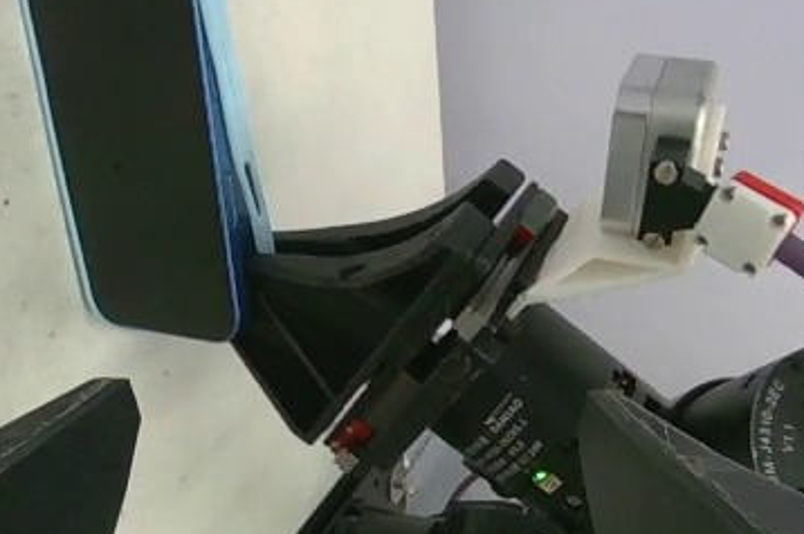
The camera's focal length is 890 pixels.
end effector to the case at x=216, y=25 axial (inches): 6.0
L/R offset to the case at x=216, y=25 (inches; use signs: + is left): +1.9
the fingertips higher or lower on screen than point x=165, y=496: higher
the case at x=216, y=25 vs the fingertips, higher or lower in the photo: higher
